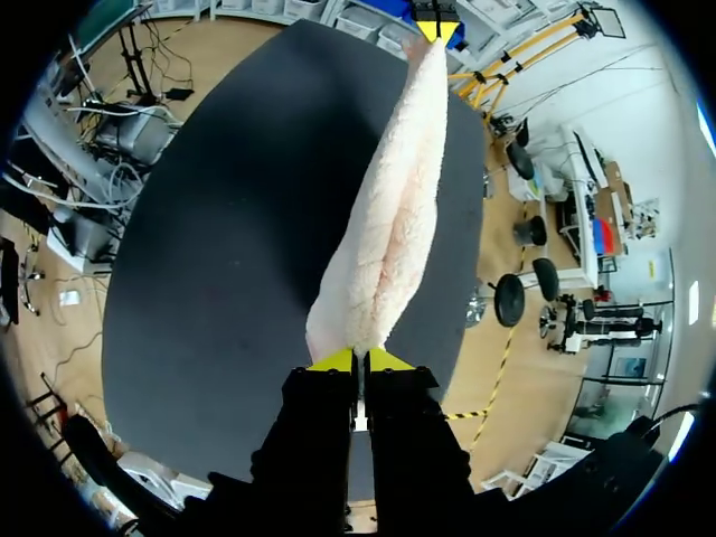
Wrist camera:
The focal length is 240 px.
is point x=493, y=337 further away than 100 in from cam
no
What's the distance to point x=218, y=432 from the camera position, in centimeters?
26.9 cm
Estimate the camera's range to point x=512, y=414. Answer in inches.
60.7 in
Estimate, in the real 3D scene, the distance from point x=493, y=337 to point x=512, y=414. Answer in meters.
0.971 m
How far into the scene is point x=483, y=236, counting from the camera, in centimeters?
148.3 cm
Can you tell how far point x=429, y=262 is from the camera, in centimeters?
44.3 cm
